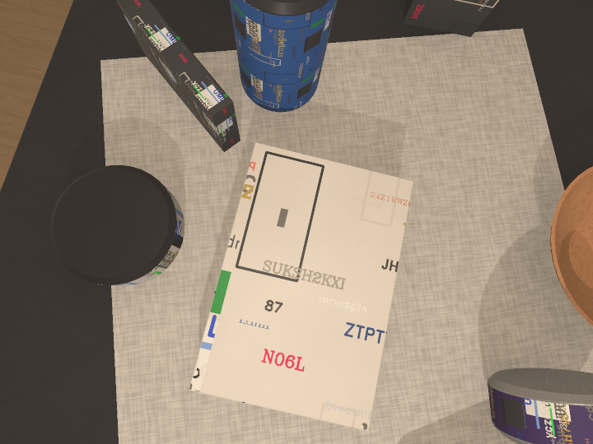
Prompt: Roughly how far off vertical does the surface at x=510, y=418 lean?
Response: 12°

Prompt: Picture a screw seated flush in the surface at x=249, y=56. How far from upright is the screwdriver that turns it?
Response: 90°

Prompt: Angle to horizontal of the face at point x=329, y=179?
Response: 0°

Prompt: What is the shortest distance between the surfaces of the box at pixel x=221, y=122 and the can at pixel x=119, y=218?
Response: 5.3 cm

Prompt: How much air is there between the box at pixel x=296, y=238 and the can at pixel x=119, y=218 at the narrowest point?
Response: 3.8 cm

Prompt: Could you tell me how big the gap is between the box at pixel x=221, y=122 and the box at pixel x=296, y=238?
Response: 2.1 cm

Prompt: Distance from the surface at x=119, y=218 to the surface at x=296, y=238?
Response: 12.2 cm

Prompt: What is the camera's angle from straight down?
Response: 11°

